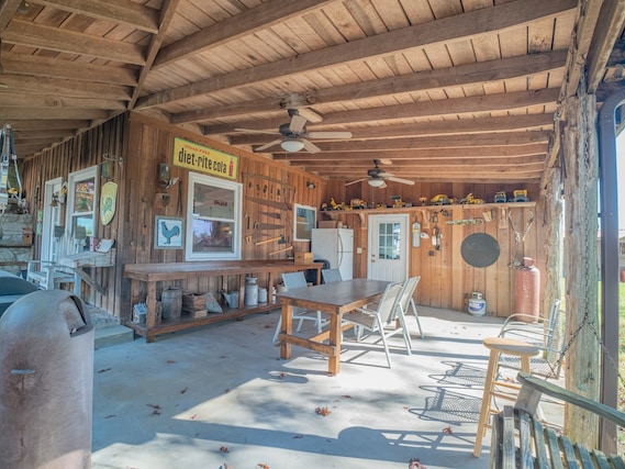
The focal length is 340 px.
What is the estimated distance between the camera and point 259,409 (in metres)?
2.67

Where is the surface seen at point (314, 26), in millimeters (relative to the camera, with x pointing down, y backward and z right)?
(-1579, -2597, 12)

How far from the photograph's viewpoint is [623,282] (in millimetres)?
9794

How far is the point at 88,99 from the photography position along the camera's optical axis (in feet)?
12.5

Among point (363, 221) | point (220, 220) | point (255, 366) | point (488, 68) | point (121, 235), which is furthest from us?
point (363, 221)

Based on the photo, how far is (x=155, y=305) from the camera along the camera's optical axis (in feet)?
14.3

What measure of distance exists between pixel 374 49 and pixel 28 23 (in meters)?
2.65

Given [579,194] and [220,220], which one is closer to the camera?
[579,194]

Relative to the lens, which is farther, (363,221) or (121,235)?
(363,221)

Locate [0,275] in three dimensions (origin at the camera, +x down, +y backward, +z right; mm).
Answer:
(300, -2420, -2308)

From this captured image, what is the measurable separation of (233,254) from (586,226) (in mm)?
4980

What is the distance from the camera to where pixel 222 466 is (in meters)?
1.97

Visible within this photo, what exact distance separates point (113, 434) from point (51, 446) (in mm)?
739

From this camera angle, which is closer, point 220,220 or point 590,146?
point 590,146

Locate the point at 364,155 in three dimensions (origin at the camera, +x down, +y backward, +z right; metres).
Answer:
(-1.37, -5.94, 0.88)

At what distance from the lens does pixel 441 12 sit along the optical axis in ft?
7.75

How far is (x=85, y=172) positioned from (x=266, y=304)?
143 inches

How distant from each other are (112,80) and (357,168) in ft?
15.5

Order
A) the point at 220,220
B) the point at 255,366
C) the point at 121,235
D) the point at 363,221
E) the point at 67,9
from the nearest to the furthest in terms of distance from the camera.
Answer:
1. the point at 67,9
2. the point at 255,366
3. the point at 121,235
4. the point at 220,220
5. the point at 363,221

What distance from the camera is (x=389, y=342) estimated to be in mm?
4641

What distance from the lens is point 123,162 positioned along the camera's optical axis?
4.46m

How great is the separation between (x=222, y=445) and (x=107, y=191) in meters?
3.90

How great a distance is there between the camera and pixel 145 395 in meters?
2.79
